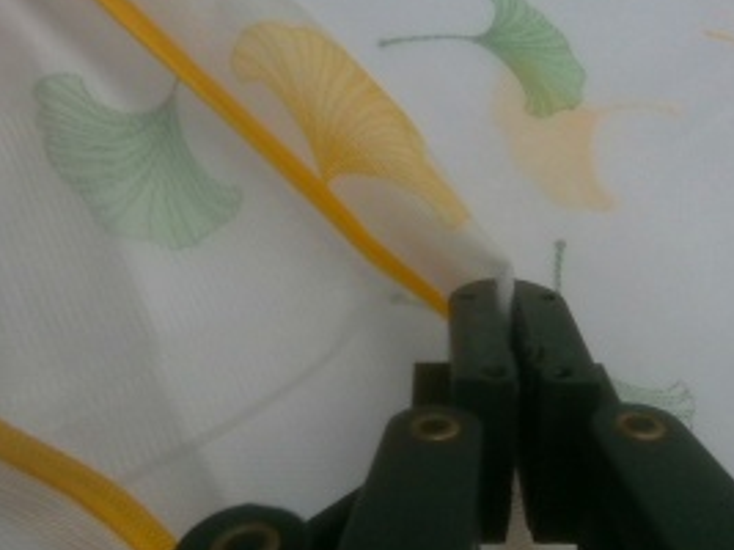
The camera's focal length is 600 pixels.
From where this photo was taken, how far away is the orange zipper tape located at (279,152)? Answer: 5.1 inches
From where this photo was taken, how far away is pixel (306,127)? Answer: 5.2 inches
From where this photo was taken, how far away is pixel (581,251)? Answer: 5.8 inches
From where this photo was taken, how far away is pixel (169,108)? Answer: 5.2 inches
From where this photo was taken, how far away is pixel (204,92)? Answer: 5.3 inches
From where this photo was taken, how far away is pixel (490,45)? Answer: 7.0 inches
